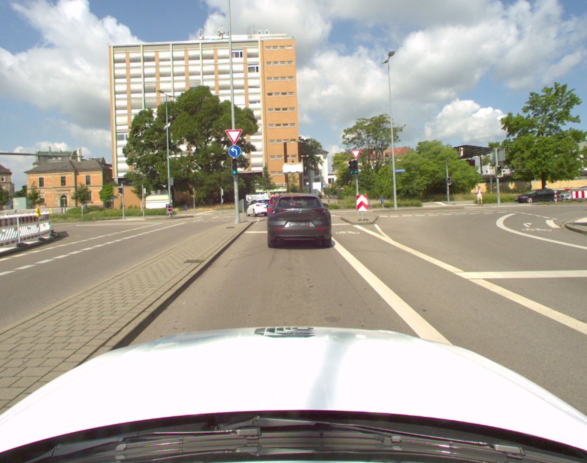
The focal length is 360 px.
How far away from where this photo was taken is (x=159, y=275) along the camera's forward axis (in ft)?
20.8

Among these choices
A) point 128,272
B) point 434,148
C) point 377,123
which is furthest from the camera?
point 377,123

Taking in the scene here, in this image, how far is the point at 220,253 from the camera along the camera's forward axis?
909cm

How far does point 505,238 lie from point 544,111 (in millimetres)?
51575

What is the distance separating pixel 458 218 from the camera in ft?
59.9

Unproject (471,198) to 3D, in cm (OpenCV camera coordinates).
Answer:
(2290, -431, 4769)

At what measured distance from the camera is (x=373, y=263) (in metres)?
8.00

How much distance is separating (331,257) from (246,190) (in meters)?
55.6

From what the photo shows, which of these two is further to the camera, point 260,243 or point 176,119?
point 176,119

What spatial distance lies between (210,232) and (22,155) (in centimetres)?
2004

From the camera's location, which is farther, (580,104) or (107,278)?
(580,104)

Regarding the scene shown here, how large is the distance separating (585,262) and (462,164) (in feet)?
150

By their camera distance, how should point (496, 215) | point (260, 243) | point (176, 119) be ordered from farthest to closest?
point (176, 119) → point (496, 215) → point (260, 243)

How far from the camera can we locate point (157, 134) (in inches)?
2060

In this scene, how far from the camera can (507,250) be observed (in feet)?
30.4

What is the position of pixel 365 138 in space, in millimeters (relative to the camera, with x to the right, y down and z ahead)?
(14481, -18612, 72355)

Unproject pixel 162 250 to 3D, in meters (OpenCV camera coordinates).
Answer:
(-3.70, 0.49, 10.19)

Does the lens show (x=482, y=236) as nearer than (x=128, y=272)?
No

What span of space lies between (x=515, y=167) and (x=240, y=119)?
138ft

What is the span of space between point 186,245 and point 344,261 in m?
4.47

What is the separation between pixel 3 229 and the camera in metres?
11.5

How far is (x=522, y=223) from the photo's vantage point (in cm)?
1557

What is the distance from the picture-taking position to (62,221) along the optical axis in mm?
36559
